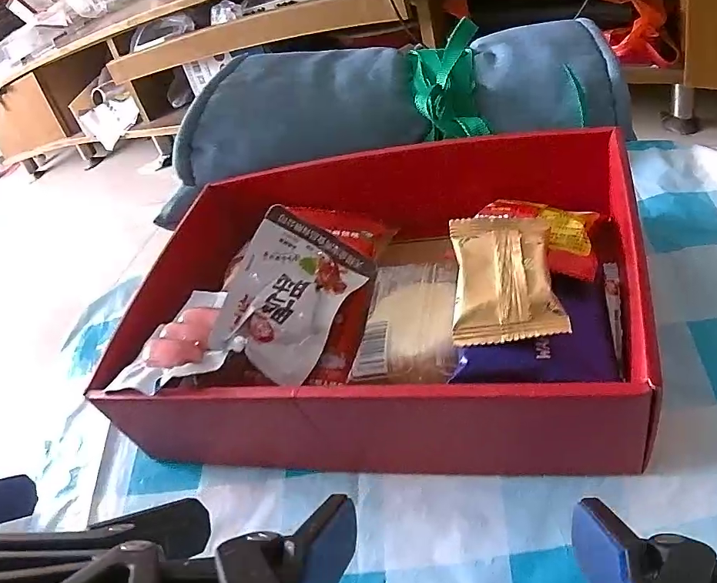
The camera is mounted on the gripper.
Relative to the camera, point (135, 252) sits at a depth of 106.9 cm.
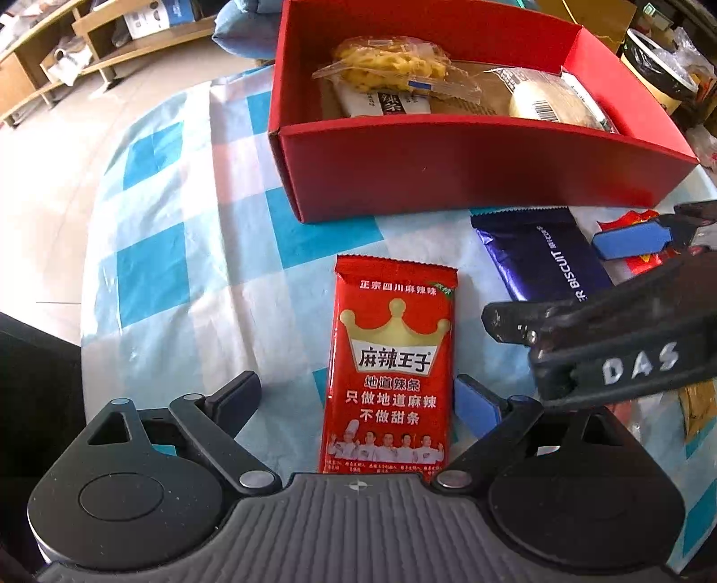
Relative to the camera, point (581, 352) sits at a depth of 6.6 cm.
